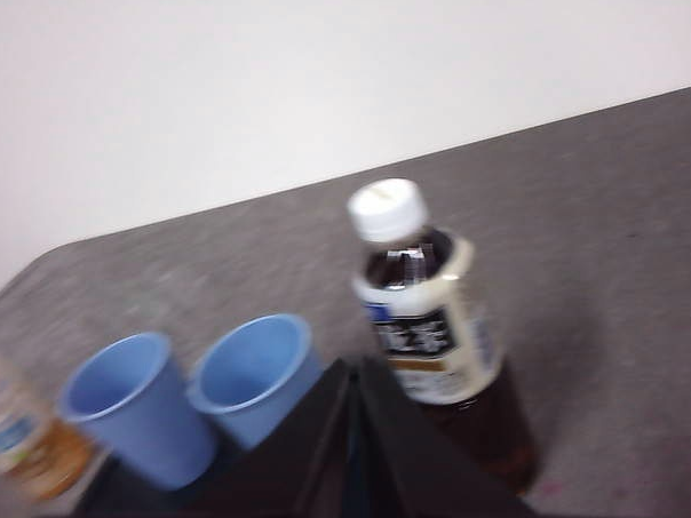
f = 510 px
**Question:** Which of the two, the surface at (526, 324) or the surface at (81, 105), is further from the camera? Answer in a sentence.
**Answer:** Depth comparison of the surface at (526, 324) and the surface at (81, 105): the farther is the surface at (81, 105).

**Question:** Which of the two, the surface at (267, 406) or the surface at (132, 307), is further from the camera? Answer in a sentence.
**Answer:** Depth comparison of the surface at (267, 406) and the surface at (132, 307): the farther is the surface at (132, 307).

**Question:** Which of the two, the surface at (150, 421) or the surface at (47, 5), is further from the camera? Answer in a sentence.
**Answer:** Depth comparison of the surface at (150, 421) and the surface at (47, 5): the farther is the surface at (47, 5).

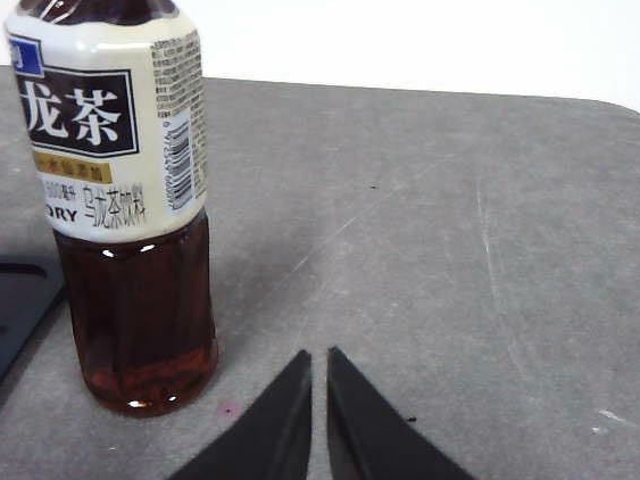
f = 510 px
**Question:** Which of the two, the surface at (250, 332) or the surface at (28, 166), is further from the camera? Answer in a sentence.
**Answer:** Depth comparison of the surface at (250, 332) and the surface at (28, 166): the farther is the surface at (28, 166).

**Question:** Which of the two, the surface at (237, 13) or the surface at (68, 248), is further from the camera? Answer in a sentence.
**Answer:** Depth comparison of the surface at (237, 13) and the surface at (68, 248): the farther is the surface at (237, 13).

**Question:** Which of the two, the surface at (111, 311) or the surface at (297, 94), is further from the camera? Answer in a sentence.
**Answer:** Depth comparison of the surface at (111, 311) and the surface at (297, 94): the farther is the surface at (297, 94).

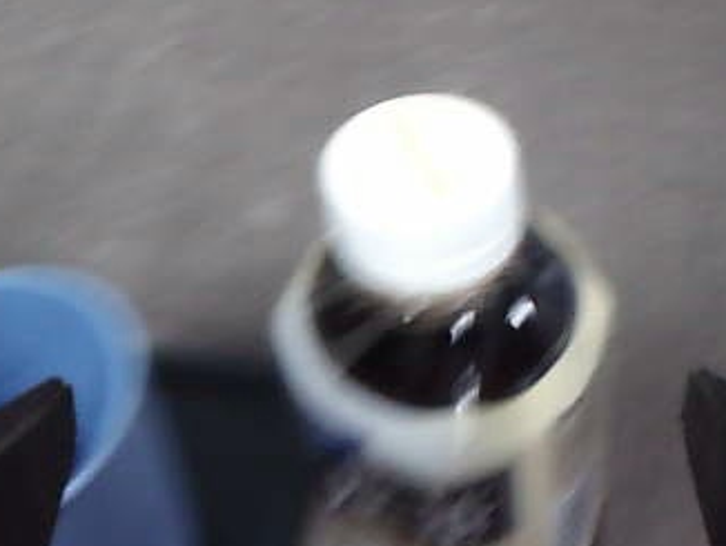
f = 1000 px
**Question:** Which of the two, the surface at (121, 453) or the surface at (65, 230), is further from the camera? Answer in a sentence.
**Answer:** Depth comparison of the surface at (121, 453) and the surface at (65, 230): the farther is the surface at (65, 230).

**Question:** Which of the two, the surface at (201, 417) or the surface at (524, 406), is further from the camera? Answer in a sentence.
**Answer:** Depth comparison of the surface at (201, 417) and the surface at (524, 406): the farther is the surface at (201, 417).

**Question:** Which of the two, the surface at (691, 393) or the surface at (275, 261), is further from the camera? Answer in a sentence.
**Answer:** Depth comparison of the surface at (691, 393) and the surface at (275, 261): the farther is the surface at (275, 261).

